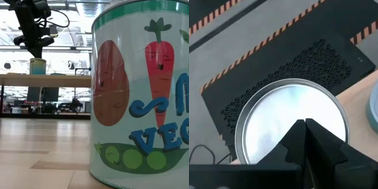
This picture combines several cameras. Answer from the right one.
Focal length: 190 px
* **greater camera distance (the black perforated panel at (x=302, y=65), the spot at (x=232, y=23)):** the spot at (x=232, y=23)
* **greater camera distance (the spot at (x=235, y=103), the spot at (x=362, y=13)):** the spot at (x=362, y=13)
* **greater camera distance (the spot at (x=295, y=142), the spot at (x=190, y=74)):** the spot at (x=190, y=74)
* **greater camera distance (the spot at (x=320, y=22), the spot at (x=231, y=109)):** the spot at (x=320, y=22)
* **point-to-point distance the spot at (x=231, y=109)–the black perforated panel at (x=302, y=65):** 31.4 centimetres
